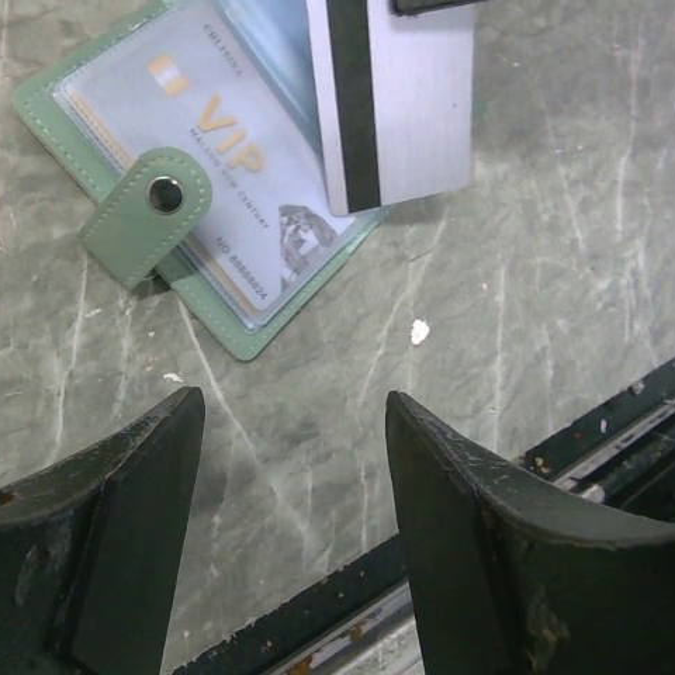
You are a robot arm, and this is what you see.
On a mirror-reversed display of this view, which side of the thin silver plastic credit card at (180,85) would the white credit card at (393,73) show up on, right or left?
Left

If a zoomed-in crop is centered on the white credit card at (393,73) and I want it on the thin silver plastic credit card at (180,85) instead, which way do I slide the crop, left or right?
Left

